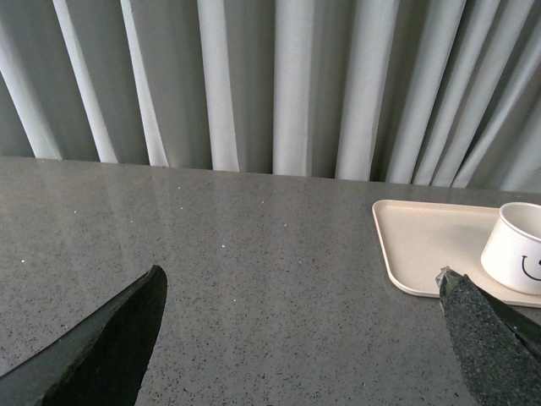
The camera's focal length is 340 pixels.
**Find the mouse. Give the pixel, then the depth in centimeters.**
There isn't a mouse in this view.

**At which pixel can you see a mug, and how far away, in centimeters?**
516,258, 41 centimeters

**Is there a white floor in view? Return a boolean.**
False

